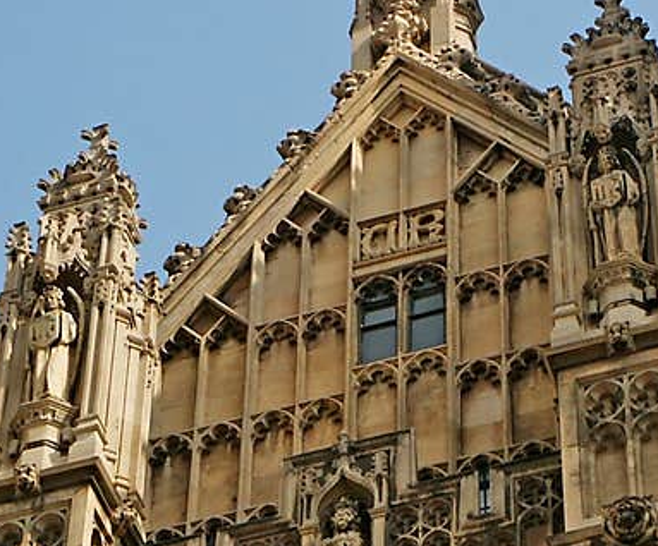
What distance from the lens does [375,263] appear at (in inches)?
1175

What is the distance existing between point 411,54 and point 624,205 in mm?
6104

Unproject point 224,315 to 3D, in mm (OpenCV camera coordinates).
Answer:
(-1073, 431, 30000)

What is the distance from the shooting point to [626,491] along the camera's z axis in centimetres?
2442

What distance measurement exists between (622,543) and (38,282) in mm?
7598

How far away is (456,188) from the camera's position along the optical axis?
3035 cm

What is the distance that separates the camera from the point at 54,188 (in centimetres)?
3001

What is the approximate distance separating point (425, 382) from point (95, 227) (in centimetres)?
384

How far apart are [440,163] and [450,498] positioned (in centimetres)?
593

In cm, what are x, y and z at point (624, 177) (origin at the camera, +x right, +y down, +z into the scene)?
(275, -89, 2718)

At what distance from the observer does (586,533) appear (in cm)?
2407

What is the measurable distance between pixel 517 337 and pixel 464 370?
64cm

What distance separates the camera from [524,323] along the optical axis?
28439 mm

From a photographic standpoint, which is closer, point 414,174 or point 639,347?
point 639,347

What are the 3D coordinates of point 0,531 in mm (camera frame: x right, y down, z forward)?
(-2991, 2357, 26752)

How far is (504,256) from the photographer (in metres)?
29.2

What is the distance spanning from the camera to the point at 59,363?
92.3 ft

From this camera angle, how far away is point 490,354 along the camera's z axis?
28.2 m

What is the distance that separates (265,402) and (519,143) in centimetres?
408
